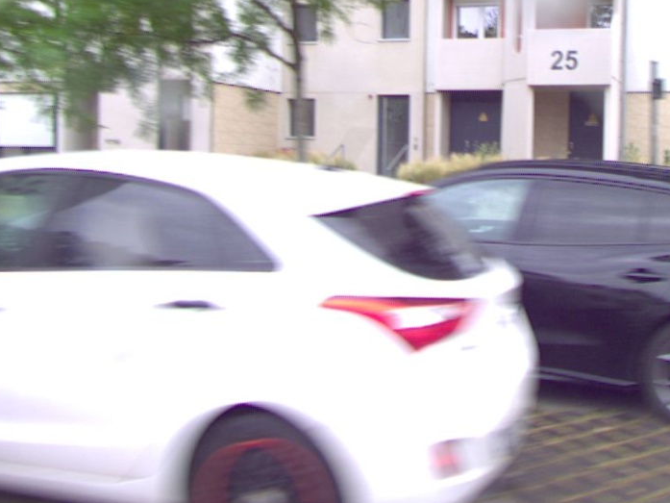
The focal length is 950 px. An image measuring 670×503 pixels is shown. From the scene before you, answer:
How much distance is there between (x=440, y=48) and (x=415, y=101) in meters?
1.68

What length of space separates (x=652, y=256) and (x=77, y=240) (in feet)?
10.6

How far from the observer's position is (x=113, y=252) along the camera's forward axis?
3.80 meters

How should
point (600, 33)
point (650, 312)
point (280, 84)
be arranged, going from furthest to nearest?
point (280, 84) → point (600, 33) → point (650, 312)

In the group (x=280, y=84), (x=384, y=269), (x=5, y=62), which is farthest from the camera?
(x=280, y=84)

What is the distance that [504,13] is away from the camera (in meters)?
24.8

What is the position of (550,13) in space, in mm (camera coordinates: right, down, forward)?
(5672, -5999, 24288)

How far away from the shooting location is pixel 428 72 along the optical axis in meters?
25.8

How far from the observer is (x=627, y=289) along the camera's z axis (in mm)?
5542

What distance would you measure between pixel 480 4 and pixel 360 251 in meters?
22.9

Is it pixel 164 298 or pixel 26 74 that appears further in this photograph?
pixel 26 74

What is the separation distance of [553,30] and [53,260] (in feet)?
66.4

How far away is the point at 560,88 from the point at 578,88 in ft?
1.49

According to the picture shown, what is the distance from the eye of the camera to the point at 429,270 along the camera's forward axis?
3.55m

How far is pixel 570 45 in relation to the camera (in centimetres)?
2220

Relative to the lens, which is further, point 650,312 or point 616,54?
point 616,54

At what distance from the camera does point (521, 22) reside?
2468 centimetres

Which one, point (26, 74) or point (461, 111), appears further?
point (461, 111)

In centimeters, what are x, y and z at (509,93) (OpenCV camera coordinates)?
(449, -387, 2382)

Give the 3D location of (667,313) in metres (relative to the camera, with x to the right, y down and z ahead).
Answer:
(2.02, 0.36, 5.65)

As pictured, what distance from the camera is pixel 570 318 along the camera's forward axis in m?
5.57

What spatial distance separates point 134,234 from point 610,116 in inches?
782

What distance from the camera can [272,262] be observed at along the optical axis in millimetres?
3545
